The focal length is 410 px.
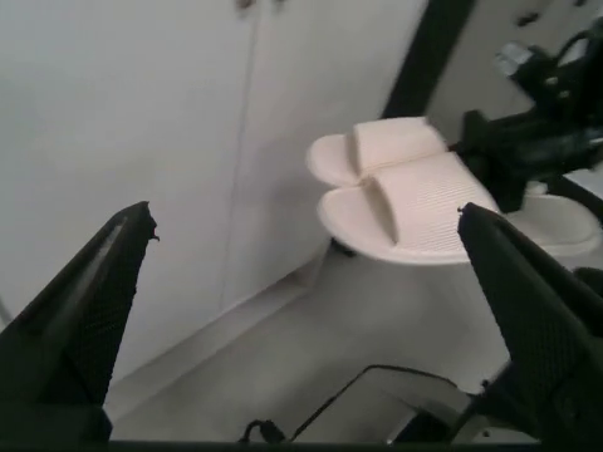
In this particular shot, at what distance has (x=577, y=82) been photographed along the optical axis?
0.315 m

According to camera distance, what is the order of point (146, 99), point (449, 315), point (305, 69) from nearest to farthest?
point (146, 99) → point (305, 69) → point (449, 315)

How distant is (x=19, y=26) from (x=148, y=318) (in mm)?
382

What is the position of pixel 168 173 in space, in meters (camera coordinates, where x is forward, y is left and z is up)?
(0.376, 0.125, 0.049)

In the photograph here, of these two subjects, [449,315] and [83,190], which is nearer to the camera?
[83,190]

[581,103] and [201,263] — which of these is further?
[201,263]

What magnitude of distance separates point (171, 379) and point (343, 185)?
566mm

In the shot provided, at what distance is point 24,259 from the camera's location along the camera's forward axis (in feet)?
0.997

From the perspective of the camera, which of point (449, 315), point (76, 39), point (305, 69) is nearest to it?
point (76, 39)

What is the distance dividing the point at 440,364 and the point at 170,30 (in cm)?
86.7

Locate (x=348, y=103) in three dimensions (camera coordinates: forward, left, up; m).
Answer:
(0.552, -0.061, 0.164)

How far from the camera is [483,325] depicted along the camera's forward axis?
1017 mm

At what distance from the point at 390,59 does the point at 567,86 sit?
11.05 inches

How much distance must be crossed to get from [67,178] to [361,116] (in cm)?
42.5

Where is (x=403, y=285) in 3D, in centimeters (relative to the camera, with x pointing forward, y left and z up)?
(101.7, -24.8, -14.7)

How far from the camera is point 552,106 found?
33.1cm

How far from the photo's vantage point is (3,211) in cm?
26.7

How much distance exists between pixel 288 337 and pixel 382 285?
28.0 centimetres

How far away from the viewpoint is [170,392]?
71.2 cm

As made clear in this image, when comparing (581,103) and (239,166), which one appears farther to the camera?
(239,166)

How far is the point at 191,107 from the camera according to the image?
0.348 meters

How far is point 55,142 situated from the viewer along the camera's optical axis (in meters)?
0.270

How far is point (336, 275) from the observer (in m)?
0.979
